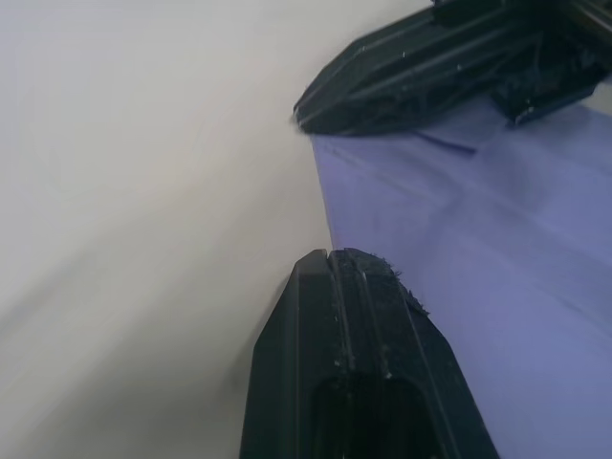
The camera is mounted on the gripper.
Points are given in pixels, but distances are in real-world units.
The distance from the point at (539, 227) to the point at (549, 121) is 5.0 centimeters.
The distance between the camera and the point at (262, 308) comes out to 8.8 centimeters.
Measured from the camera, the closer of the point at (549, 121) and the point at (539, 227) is the point at (539, 227).
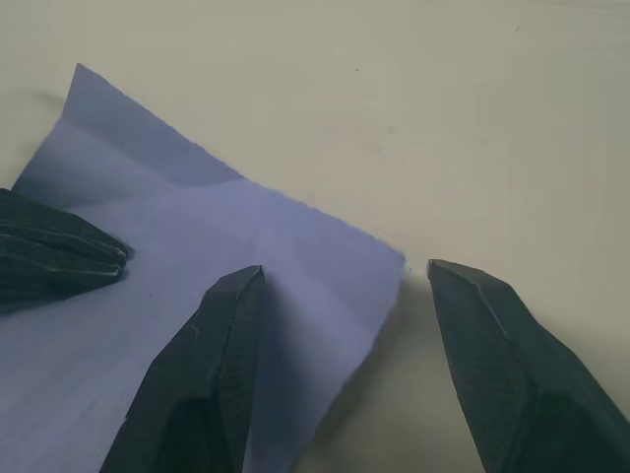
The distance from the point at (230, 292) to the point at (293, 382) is 2.7 centimeters.
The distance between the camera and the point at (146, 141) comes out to 14.2 centimeters.
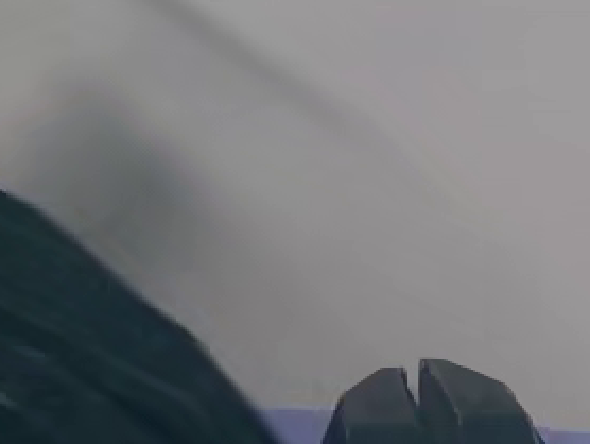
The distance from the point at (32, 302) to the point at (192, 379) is 1.8 centimeters.
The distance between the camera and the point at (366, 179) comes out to 13.8 centimeters.
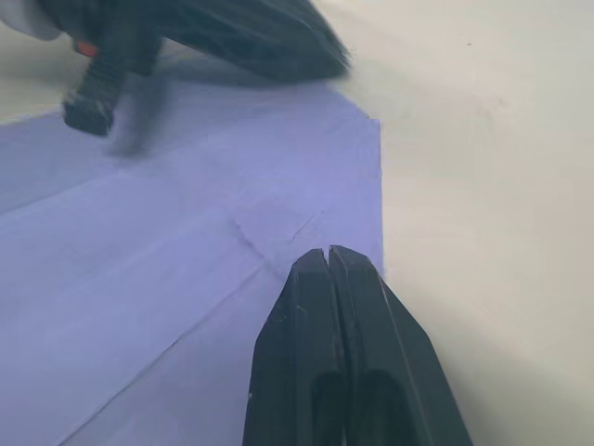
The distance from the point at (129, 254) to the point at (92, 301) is 1.5 centimeters.
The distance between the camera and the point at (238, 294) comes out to 9.8 centimeters.
